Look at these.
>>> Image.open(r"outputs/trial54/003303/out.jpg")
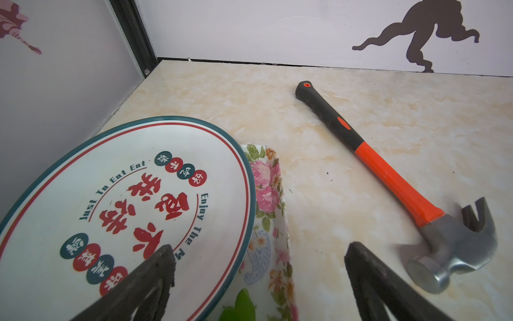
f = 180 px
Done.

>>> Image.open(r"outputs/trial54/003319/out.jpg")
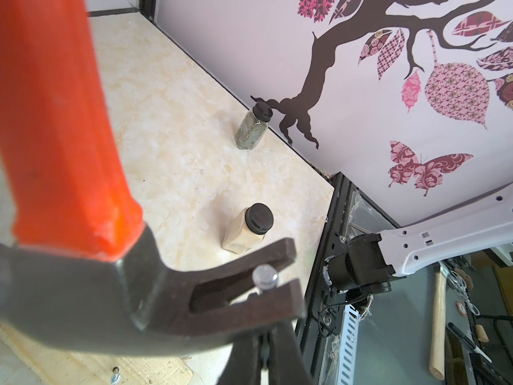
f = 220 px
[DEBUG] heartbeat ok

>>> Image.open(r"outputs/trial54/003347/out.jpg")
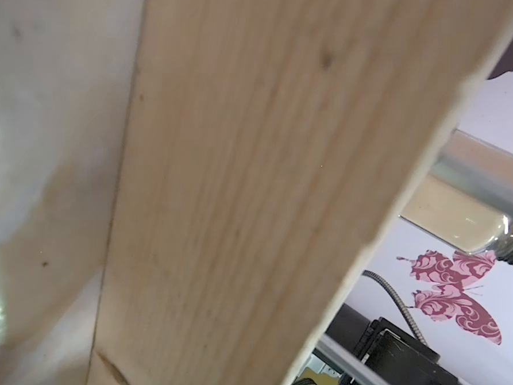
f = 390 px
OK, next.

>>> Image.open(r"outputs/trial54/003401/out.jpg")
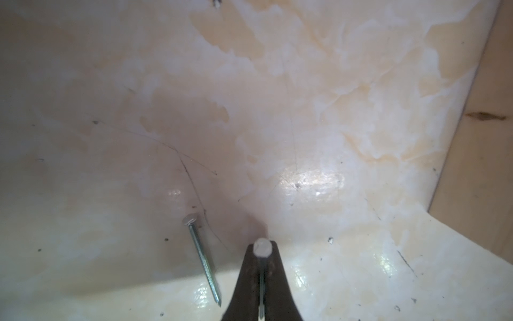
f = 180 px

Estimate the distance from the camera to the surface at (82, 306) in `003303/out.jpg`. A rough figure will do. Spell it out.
One hundred eleven millimetres

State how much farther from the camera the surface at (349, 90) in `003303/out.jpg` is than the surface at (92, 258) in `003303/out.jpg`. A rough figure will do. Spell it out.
One hundred eighty-nine millimetres

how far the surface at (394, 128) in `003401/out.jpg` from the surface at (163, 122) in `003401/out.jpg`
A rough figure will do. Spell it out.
One hundred thirteen millimetres

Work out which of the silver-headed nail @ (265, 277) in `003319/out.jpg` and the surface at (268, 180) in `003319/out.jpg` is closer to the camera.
The silver-headed nail @ (265, 277) in `003319/out.jpg`

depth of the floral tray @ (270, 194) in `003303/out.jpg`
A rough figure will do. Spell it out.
One hundred eighty-four millimetres

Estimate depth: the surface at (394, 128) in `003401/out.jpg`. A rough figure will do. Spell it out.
Ninety-three millimetres

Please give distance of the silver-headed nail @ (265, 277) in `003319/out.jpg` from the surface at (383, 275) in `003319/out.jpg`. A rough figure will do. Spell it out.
Three hundred fifty-eight millimetres

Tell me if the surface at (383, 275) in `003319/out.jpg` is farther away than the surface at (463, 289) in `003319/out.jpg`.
No

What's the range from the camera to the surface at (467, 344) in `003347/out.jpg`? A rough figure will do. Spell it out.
Seven hundred thirteen millimetres

